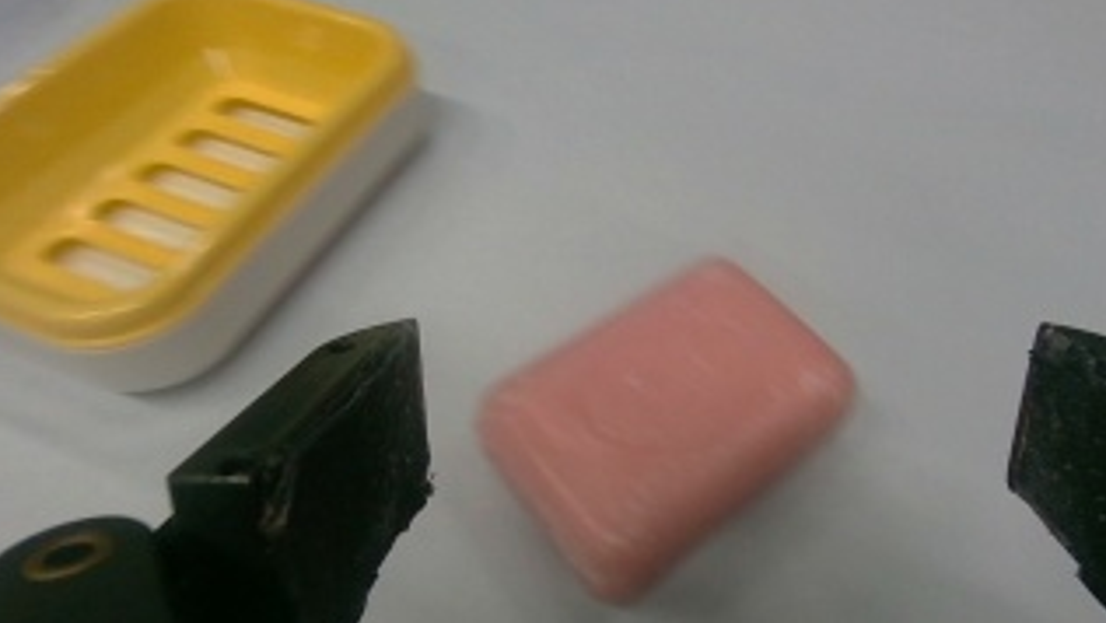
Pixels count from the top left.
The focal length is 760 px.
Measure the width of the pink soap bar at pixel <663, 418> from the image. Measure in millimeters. 52 mm
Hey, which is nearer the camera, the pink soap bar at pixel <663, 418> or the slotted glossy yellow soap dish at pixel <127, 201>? the pink soap bar
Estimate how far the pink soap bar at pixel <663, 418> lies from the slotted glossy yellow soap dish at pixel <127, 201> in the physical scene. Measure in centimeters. 17.3 cm
